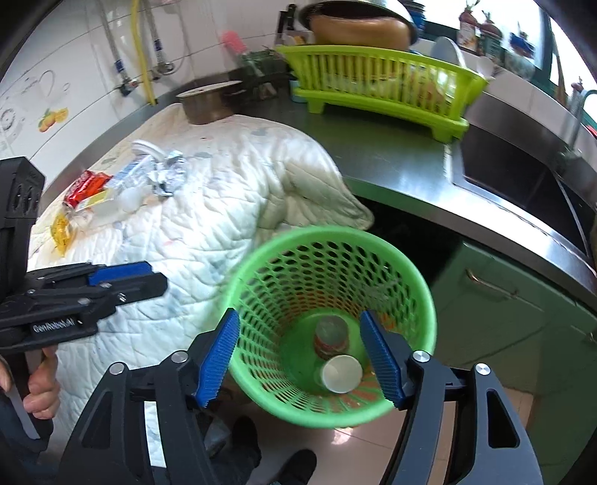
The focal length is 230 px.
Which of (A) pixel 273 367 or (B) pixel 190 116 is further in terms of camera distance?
(B) pixel 190 116

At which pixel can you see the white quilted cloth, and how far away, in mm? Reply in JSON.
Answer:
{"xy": [209, 224], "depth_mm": 280}

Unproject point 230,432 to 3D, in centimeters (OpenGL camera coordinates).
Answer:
(-26.8, -71.6, -68.5)

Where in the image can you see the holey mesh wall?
(403, 284)

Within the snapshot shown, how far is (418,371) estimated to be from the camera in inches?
2.62

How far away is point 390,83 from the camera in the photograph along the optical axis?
0.34 metres

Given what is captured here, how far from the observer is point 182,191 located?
32.1 centimetres

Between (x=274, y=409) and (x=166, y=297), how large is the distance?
176 millimetres

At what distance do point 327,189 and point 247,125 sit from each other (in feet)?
0.89

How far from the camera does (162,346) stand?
0.24 metres

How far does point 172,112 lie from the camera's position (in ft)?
1.83

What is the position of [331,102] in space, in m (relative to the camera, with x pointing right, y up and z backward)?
(0.077, 0.341, -0.432)

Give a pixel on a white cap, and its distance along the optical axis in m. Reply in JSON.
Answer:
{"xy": [147, 148], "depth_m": 0.349}

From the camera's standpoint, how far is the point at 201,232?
273mm

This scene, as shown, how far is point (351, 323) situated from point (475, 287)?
278 mm

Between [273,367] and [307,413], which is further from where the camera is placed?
[273,367]

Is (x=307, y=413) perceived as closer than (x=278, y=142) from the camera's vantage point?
Yes

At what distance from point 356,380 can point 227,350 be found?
304 mm

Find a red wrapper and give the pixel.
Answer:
[84,187]

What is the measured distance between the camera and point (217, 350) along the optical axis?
3.43 inches

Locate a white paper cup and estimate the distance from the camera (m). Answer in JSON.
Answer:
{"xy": [341, 373], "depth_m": 0.336}

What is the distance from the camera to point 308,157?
1.108 ft
